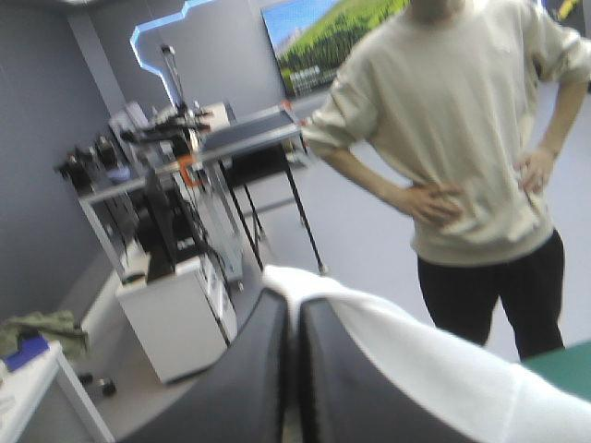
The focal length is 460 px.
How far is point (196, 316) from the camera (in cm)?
238.2
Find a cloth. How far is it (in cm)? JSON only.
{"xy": [440, 96], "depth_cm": 88.5}
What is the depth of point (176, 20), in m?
4.498
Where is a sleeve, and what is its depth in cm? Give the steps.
Location: (345, 120)
Edges: (322, 156), (369, 79)
Apparent size = sqrt((369 - 322)**2 + (156 - 79)**2) = 90 px
True size ~ 19.5 cm
Distance = focal length * true size / apparent size = 460 * 19.5 / 90 = 99.7 cm
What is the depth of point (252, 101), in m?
4.628
